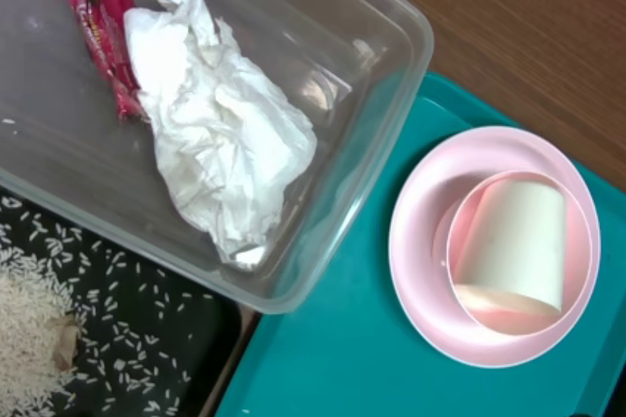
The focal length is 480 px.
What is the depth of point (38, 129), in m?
0.30
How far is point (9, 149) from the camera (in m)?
0.30
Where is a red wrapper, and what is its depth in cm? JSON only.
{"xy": [99, 30], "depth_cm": 27.1}
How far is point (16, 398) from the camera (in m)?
0.31
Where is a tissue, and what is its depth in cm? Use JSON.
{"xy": [235, 138], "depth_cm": 30.0}
